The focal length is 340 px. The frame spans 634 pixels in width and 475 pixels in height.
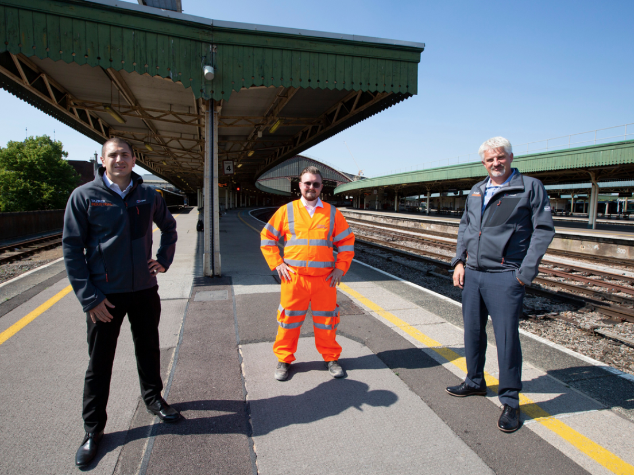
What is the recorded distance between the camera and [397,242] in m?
16.6

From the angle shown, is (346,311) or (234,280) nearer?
(346,311)

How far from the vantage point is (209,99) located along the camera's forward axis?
254 inches

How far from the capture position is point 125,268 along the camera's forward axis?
2.31 m

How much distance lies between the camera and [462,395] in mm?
2834

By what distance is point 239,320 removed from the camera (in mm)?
4421

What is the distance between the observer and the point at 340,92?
28.7 ft

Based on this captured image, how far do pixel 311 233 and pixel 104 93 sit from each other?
8786mm

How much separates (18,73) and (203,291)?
6283 millimetres

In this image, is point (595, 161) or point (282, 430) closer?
point (282, 430)

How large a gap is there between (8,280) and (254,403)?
763 cm

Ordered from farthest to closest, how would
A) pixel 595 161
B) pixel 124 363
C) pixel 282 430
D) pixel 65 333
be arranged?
1. pixel 595 161
2. pixel 65 333
3. pixel 124 363
4. pixel 282 430

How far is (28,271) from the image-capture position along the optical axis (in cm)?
856

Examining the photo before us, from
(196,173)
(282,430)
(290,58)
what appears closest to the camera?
(282,430)

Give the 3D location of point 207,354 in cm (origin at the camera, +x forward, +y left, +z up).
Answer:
(346, 111, -118)

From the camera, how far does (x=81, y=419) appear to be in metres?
2.53

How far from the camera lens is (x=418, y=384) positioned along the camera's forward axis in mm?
3003

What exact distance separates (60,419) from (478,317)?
324 centimetres

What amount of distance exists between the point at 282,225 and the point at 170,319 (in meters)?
2.35

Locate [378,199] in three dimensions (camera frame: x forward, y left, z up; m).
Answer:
(60.40, -10.81, 6.68)

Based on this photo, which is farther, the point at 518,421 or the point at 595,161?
the point at 595,161

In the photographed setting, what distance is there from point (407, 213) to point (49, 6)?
141 ft

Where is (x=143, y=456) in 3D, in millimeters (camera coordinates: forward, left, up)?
(2121, 1069, -1356)
